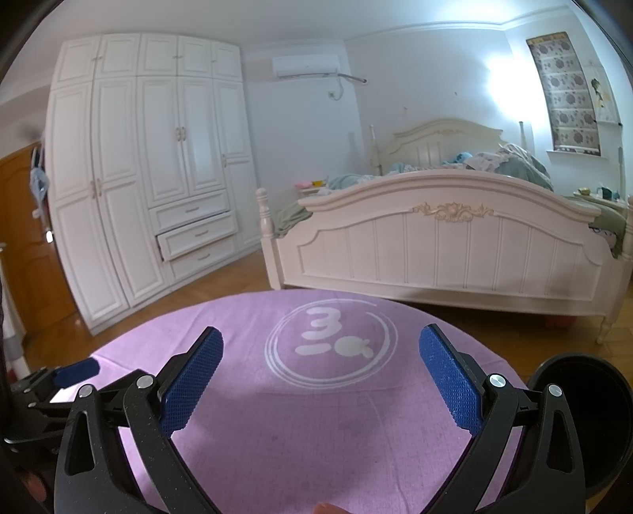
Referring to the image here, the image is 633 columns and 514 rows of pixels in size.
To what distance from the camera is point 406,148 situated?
258.7cm

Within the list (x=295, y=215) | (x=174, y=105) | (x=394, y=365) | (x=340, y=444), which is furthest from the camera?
(x=174, y=105)

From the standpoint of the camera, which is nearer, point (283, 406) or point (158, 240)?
point (283, 406)

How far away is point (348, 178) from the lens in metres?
1.162

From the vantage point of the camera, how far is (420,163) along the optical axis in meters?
2.557

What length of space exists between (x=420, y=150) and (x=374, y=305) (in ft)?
9.302

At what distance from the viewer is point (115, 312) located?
1.467 m

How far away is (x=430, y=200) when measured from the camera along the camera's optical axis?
33.33 inches

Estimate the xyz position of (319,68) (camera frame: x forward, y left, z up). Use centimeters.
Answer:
(234.4, -1.9, 244.2)

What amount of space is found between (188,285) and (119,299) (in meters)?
0.689

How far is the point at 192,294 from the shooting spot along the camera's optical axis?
1.824 meters

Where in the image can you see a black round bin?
(586, 415)

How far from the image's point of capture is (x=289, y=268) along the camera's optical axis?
1.365 meters

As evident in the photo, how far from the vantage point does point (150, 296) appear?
173.8 centimetres

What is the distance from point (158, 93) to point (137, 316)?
2.000 m

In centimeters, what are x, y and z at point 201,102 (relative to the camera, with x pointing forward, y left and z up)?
(190.3, 119.2, 165.2)

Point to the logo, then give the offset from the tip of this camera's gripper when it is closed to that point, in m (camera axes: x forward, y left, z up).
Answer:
(330, 342), offset (0.135, -0.013, -0.052)

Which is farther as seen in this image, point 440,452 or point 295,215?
point 295,215

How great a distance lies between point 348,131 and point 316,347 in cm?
313.8
